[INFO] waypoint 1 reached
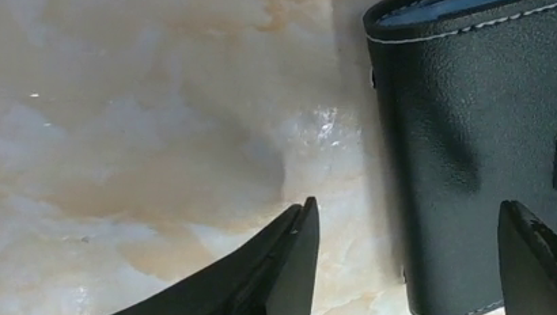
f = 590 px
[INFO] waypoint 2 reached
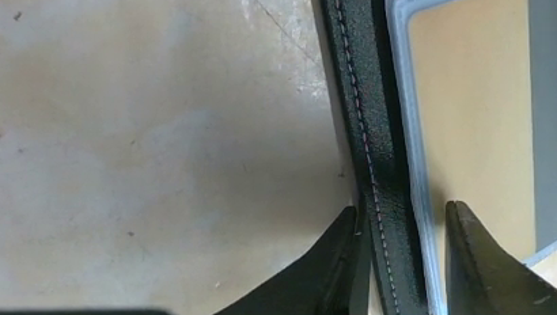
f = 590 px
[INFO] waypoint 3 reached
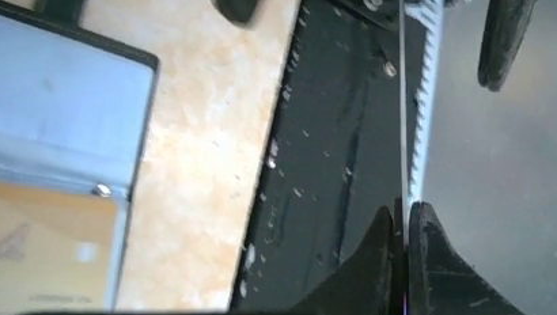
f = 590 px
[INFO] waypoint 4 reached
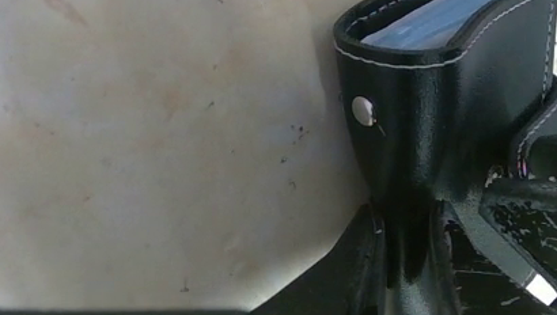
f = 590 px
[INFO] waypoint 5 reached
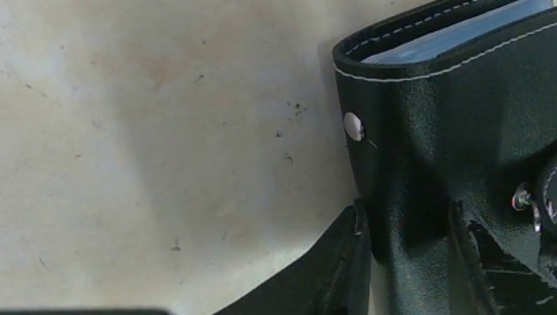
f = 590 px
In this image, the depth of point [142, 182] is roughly 13 cm.
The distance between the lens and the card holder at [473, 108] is 13 cm.
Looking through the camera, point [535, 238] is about 16 cm away.
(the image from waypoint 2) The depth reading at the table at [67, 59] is 11 cm.
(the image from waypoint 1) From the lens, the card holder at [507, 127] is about 14 cm away.
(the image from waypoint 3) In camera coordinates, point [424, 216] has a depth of 13 cm.
